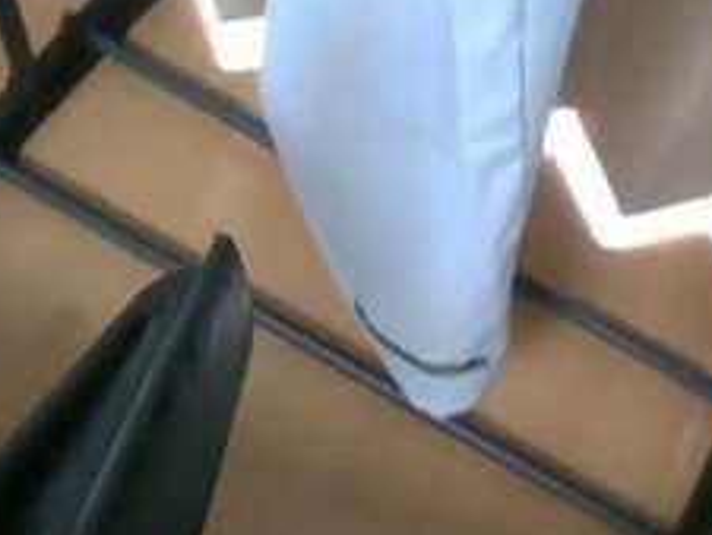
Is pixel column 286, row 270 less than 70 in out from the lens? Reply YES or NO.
YES.
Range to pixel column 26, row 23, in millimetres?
1118 mm.
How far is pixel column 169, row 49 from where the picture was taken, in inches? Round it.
44 in.
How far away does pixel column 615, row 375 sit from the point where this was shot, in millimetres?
1018 mm.
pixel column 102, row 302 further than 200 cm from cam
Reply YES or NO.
NO.
